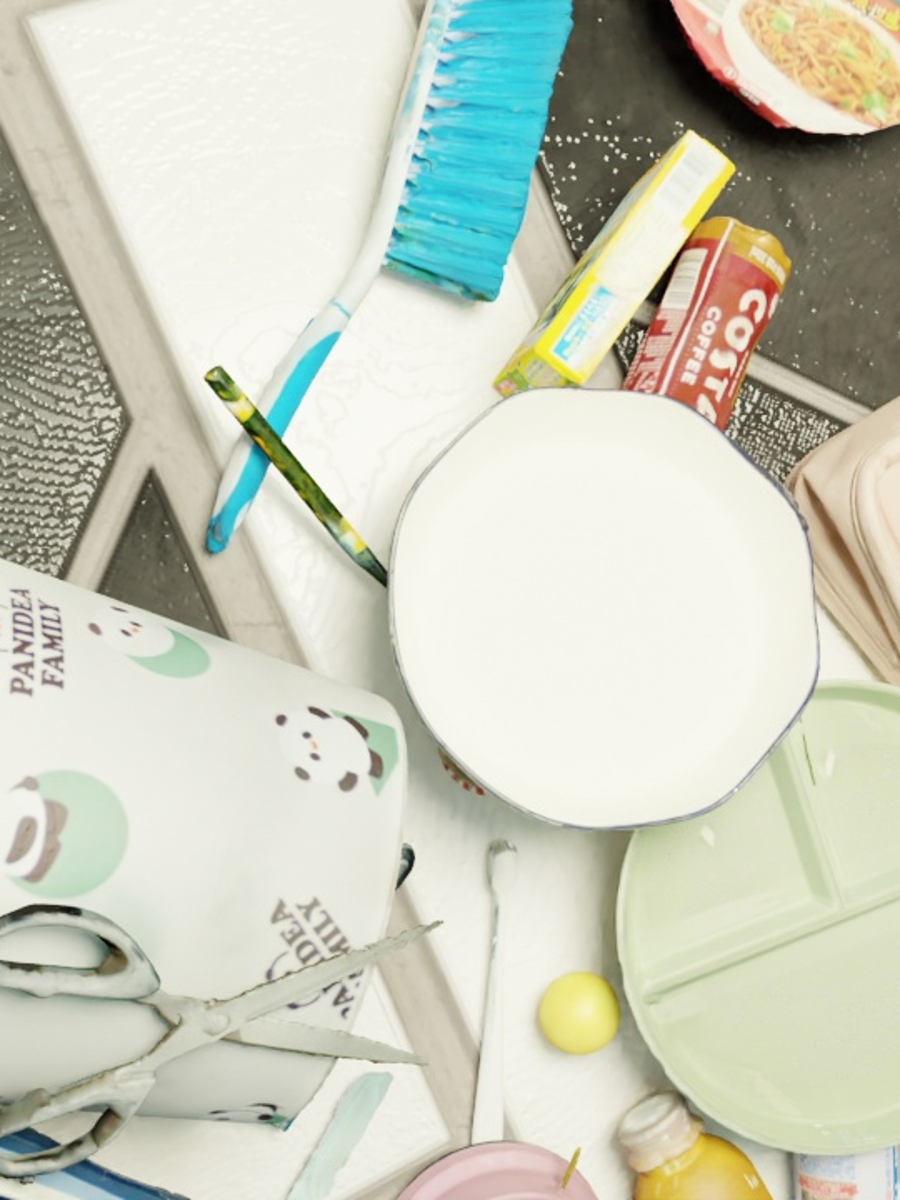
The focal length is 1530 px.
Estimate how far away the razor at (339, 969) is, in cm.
72.7
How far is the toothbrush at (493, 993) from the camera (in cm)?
75.5
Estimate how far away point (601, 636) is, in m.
0.68
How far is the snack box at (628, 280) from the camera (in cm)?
76.1
